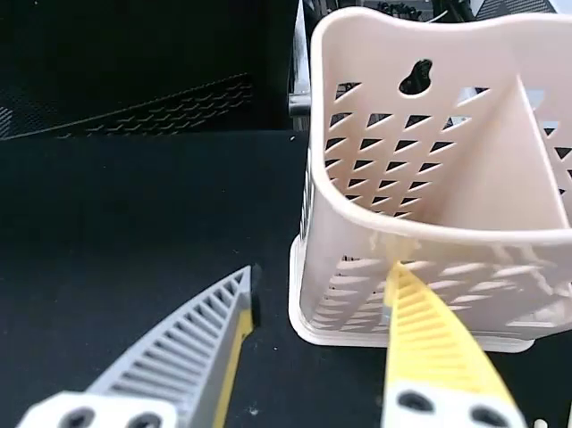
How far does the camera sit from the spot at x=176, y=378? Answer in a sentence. That's 8 centimeters.
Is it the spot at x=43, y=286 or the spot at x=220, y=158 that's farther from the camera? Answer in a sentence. The spot at x=220, y=158 is the farther one.
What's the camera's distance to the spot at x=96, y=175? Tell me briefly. About 27 centimeters.
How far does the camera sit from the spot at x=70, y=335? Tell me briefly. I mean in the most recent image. Around 22 centimeters.
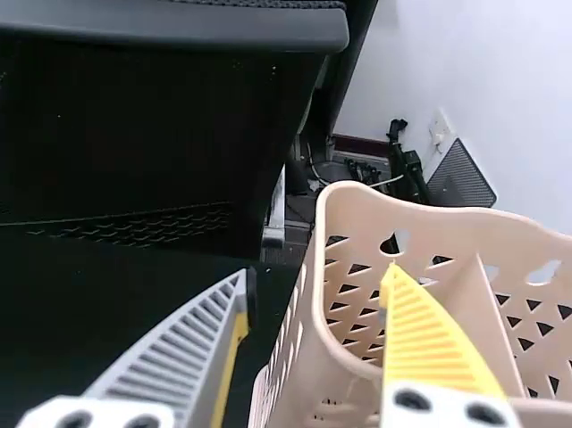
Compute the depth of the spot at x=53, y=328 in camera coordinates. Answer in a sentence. The camera is 24 centimeters from the spot at x=53, y=328.
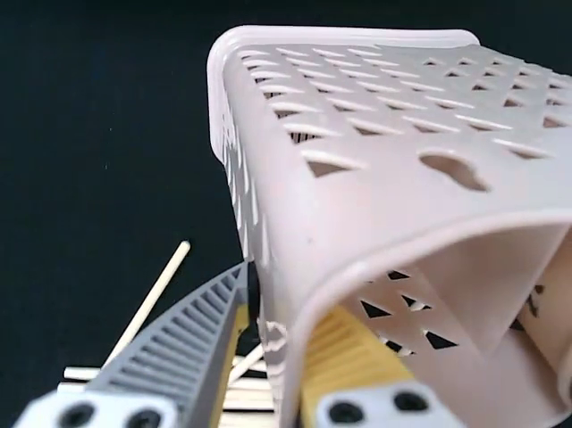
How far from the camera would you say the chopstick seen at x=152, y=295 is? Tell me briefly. Roughly 23 centimeters from the viewpoint.
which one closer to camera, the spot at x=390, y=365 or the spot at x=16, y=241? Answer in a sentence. That would be the spot at x=390, y=365.
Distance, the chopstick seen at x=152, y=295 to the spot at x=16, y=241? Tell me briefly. Just about 8 centimeters.
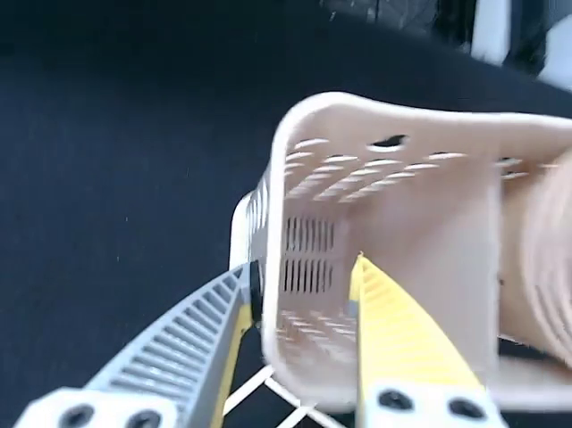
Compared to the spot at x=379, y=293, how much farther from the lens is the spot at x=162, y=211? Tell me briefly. About 14 centimeters.
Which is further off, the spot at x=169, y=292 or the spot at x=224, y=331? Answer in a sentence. The spot at x=169, y=292 is further.
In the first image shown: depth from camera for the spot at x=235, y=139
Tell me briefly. Roughly 29 centimeters.
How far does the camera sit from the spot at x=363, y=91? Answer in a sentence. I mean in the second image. I'd estimate 163 centimeters.
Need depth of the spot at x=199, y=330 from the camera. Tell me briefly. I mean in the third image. Looks like 10 centimeters.
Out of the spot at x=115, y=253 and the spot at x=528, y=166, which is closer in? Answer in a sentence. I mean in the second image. The spot at x=115, y=253 is in front.
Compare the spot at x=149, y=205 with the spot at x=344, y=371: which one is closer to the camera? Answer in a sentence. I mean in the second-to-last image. The spot at x=344, y=371 is nearer the lens.
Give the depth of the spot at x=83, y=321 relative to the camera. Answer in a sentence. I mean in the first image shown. The depth is 23 centimeters.
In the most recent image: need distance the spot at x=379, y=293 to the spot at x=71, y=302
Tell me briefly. Estimated: 19 centimeters.
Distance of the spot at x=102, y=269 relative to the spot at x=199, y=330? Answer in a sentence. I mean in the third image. That's roughly 15 centimeters.
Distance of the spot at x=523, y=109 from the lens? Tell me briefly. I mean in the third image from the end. Estimated at 107 centimeters.
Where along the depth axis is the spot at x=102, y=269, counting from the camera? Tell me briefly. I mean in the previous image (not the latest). 22 centimeters.
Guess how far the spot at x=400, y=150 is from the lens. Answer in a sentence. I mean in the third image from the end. That's 163 centimeters.
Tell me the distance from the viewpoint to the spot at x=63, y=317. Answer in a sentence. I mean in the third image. The spot at x=63, y=317 sits about 22 centimeters away.
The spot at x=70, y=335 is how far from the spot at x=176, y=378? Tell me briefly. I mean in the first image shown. Around 17 centimeters, point to point.
